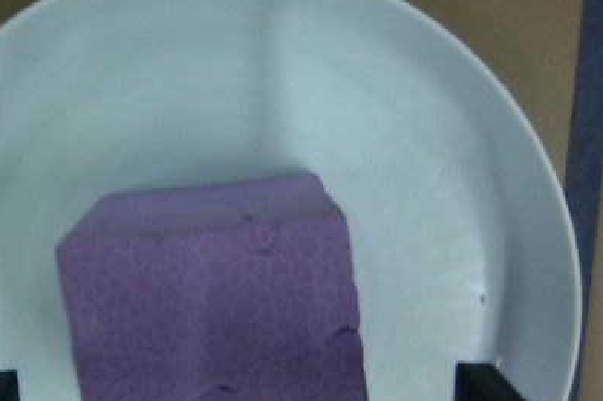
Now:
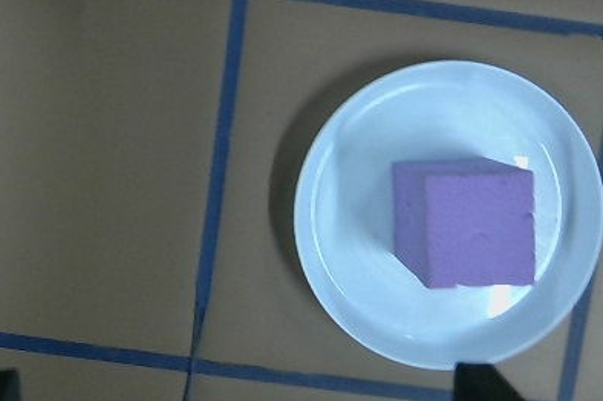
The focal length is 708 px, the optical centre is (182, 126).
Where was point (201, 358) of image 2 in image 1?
out of view
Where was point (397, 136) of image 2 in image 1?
[115, 136]
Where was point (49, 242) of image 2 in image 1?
out of view
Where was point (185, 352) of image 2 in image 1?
out of view
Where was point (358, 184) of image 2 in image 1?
[40, 243]
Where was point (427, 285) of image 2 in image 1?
out of view
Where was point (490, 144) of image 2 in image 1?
[320, 139]
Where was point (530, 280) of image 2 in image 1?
out of view
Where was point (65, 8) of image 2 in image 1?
out of view
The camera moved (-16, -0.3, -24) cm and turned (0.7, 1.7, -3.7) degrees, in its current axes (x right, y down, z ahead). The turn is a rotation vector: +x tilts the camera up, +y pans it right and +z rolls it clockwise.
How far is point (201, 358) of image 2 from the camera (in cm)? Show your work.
In image 1: out of view, so can't triangulate
Depth by eye ≈ 46.0 cm
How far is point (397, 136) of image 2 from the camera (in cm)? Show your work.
In image 1: (115, 136)
Lens distortion: small
With the camera's turn undone = (115, 136) rotated by (-0.7, -1.7, 3.7) degrees = (93, 140)
Disparity in x = 93 - 397 = -304 px
Pixels from centre = 93 - 182 = -89 px
Depth = (focal length · move right - pixels from centre · move ahead) / disparity = (708 · (-16) - (-89) · (-24)) / (-304) = (-11328 - 2136) / (-304) = -13464 / (-304) = 44.3 cm
